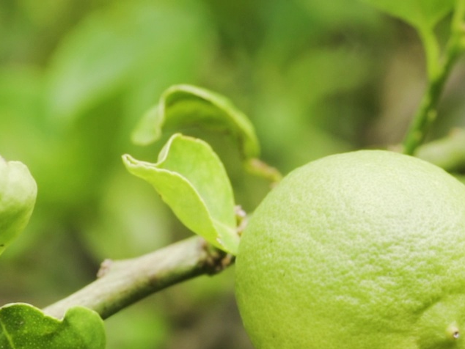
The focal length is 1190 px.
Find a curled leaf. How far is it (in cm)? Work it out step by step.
Location: (196, 114)
Edges: (147, 111), (251, 124)
Size in pixels = √((251 − 147)² + (124 − 111)²) = 105 px
True size ≈ 2.4 cm
Depth = focal length × true size / size in pixels = 1190 × 2.4 / 105 = 27.2 cm
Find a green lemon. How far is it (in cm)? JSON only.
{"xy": [374, 281], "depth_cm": 22.5}
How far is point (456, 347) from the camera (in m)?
0.232
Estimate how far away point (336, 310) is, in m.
0.223
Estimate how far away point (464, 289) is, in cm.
23.3
